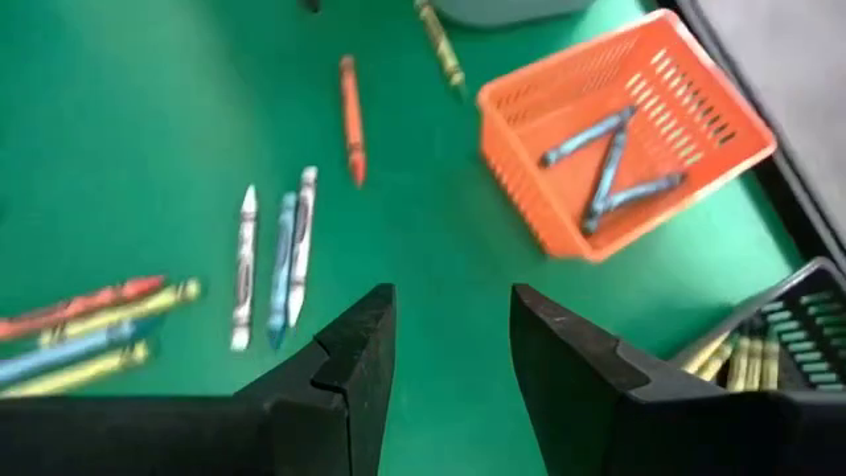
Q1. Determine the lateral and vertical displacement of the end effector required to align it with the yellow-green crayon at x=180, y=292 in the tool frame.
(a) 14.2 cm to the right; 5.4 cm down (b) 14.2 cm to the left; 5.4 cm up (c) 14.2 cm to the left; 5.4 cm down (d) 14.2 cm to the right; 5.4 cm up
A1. (c) 14.2 cm to the left; 5.4 cm down

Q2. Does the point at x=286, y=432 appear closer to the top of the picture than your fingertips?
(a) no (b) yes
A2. (a) no

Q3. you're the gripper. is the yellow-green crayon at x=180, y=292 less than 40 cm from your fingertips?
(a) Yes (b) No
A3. (a) Yes

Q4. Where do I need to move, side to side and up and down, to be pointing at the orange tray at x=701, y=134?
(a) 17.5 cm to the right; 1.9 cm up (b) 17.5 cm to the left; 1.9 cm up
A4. (a) 17.5 cm to the right; 1.9 cm up

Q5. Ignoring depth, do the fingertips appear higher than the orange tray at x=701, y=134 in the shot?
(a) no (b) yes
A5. (a) no

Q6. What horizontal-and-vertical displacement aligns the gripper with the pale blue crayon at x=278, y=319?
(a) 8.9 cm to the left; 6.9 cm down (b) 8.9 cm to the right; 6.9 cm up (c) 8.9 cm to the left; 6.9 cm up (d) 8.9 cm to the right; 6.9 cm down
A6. (a) 8.9 cm to the left; 6.9 cm down

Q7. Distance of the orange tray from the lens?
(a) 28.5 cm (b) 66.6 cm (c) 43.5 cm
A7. (a) 28.5 cm

